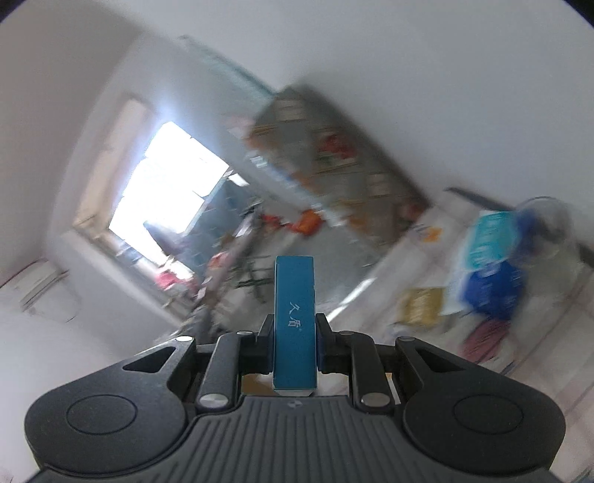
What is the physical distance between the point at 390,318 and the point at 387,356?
318 millimetres

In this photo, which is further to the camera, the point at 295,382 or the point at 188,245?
the point at 188,245

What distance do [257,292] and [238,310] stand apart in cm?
49.1

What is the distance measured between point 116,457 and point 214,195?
397.9cm

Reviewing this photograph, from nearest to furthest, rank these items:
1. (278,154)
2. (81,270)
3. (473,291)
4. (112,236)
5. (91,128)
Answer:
(473,291), (278,154), (91,128), (81,270), (112,236)

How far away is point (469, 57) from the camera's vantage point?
5.55 inches

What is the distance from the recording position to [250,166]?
2.392 m

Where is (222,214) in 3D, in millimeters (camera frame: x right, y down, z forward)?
(-1041, -568, 3846)

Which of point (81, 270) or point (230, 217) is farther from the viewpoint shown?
point (230, 217)

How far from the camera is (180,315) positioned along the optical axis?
3.145 meters

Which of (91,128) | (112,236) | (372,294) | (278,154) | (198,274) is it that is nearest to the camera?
(372,294)

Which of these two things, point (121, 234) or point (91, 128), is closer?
point (91, 128)

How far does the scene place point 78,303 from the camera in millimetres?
2754

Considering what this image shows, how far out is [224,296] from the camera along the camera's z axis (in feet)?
10.579

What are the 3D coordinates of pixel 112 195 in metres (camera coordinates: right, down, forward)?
(-2.760, -0.891, 3.460)

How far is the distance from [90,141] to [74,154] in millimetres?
285

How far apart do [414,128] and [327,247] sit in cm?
156.4

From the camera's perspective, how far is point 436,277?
1.132 ft

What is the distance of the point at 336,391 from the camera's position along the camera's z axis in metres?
0.374

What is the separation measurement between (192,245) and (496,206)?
4.094 m

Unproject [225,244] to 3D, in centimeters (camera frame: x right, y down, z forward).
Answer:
(-68.7, -10.0, 266.8)

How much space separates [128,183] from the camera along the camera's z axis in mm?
3475

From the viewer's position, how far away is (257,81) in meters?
1.027
